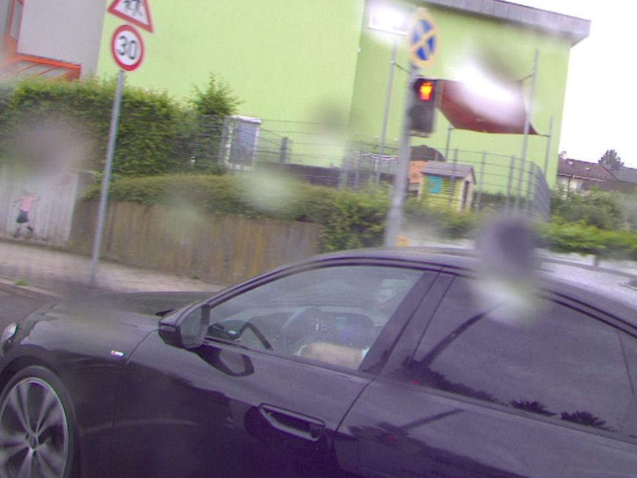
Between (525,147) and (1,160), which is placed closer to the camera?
(1,160)

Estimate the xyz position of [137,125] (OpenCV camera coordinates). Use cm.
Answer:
(-350, -217, 1412)

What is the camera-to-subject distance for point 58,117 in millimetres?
15050

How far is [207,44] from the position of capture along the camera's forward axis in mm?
24469

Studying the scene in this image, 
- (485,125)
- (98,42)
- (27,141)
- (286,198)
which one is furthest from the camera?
(98,42)

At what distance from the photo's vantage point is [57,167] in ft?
46.7

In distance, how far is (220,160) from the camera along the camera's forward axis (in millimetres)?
15004

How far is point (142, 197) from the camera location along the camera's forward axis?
1248 centimetres

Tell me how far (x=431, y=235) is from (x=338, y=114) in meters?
15.6

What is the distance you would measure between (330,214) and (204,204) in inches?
92.7

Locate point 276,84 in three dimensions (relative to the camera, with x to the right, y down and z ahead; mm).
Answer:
(-1427, -5334, 24555)

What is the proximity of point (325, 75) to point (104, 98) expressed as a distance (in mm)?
11521

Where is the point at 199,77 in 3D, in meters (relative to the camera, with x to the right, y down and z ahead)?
(-4.02, -5.47, 24.46)

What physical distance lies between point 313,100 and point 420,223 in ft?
51.5

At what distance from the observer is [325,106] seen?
968 inches

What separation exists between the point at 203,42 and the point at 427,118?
63.0ft

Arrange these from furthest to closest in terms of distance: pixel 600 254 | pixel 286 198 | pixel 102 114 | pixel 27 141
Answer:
pixel 27 141, pixel 102 114, pixel 286 198, pixel 600 254

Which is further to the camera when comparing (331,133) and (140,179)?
(331,133)

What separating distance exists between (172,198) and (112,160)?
9.73 ft

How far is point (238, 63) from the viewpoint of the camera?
2449 cm

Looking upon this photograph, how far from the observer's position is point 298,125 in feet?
80.7

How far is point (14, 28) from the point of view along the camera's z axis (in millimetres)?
26947

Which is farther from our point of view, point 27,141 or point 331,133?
point 331,133
